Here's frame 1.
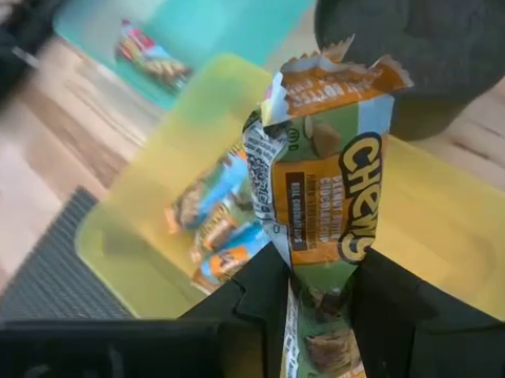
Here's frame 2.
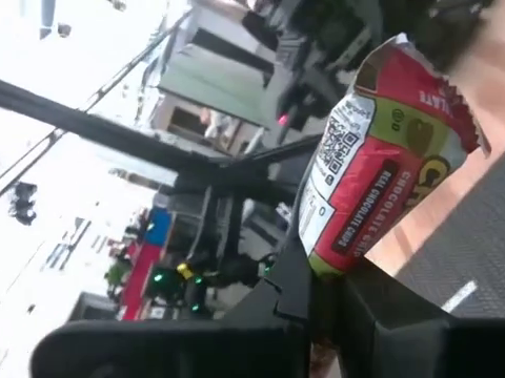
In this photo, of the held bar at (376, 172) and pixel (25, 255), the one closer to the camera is the held bar at (376, 172).
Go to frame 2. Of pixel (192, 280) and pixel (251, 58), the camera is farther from pixel (251, 58).
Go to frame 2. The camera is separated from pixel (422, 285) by 39 centimetres.
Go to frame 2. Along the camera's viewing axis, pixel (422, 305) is 6 centimetres out.
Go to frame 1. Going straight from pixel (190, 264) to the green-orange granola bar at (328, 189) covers 23 centimetres.
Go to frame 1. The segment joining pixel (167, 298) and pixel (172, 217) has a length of 6 centimetres.
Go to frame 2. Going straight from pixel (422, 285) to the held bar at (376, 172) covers 38 centimetres.
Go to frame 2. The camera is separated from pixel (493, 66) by 40 centimetres.
